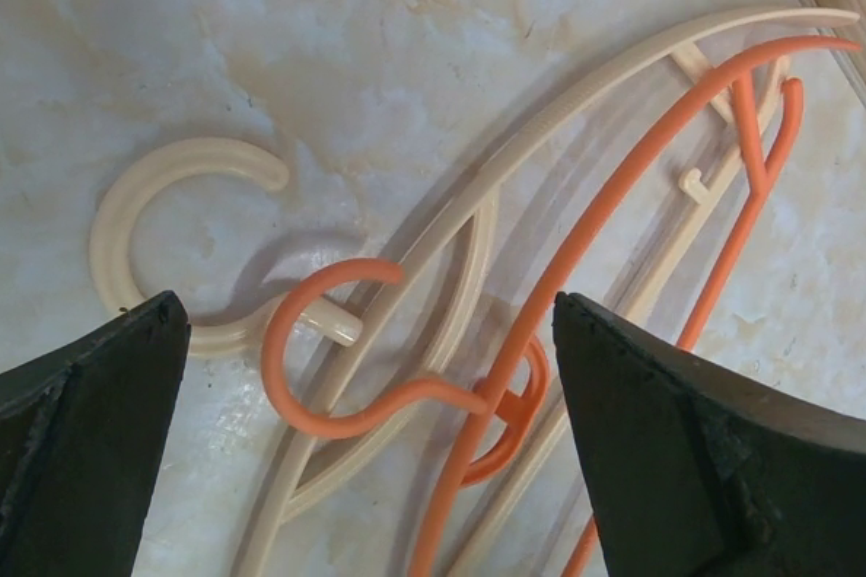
Would a rightward swipe starting at the beige hook seen at (x=134, y=190), as seen by the camera, head toward the orange hook seen at (x=327, y=427)?
A: no
B: yes
B
Relative to the beige hook seen at (x=134, y=190), which way, right or left in the camera view, is the gripper's sideways misalignment?
A: right
B: left
A
